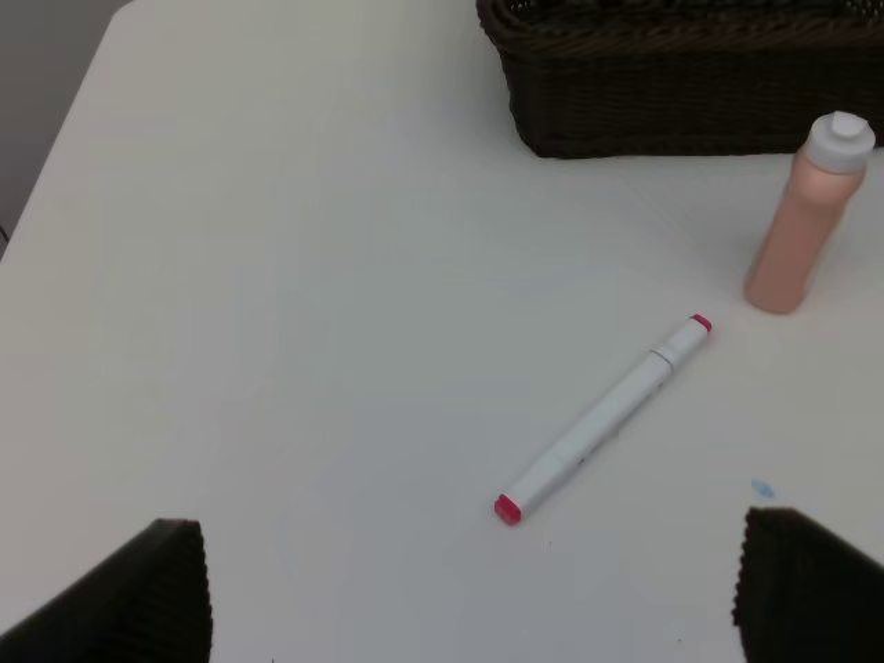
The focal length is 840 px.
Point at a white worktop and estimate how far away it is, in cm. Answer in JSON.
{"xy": [278, 276], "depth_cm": 46.2}
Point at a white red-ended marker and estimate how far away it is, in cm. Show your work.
Position in the image: (607, 419)
Edge pixels: (591, 406), (615, 431)
Apparent size = √((615 - 591)² + (431 - 406)²) = 35 px
Actual size ≈ 1.6 cm
Distance from the camera = focal length · actual size / apparent size = 840 · 1.6 / 35 = 38.4 cm
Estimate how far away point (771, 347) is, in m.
0.419
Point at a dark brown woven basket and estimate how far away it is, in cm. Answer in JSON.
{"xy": [663, 83], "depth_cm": 44.8}
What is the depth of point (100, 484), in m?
0.386
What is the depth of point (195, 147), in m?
0.534
